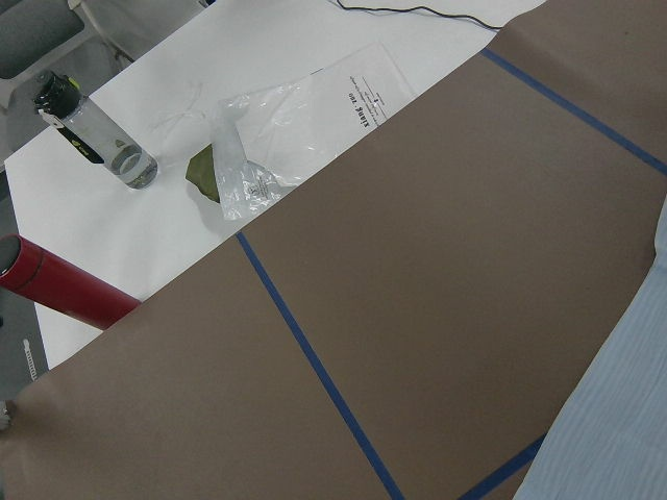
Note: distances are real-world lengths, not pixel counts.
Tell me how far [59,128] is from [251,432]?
573 mm

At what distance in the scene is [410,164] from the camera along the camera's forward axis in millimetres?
592

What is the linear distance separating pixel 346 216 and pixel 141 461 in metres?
0.362

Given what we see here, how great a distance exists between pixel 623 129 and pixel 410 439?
1.295 ft

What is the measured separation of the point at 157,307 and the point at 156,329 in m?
0.030

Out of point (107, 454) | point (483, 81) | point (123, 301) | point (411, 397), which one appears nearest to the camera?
point (411, 397)

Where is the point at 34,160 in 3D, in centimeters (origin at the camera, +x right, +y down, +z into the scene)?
(-65.1, -20.0, 105.2)

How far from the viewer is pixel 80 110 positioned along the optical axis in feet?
2.483

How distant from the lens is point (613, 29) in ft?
1.907

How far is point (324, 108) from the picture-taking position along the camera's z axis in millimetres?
821

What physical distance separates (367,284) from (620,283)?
24.7cm

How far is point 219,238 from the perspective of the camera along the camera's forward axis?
0.780m

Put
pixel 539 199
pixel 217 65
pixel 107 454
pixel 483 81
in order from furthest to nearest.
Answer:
pixel 217 65, pixel 483 81, pixel 107 454, pixel 539 199

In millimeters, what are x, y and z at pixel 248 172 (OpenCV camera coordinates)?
(-137, -130, 779)

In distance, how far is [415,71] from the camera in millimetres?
799

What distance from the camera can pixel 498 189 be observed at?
1.764 feet

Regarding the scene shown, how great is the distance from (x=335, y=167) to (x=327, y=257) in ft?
0.428

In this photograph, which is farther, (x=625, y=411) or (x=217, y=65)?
(x=217, y=65)

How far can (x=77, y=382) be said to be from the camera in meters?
0.611

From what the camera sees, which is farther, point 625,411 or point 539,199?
point 539,199

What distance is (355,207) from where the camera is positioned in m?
0.590

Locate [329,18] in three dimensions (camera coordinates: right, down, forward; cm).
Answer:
(-0.8, -45.4, 93.6)

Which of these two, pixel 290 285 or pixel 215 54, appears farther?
pixel 215 54
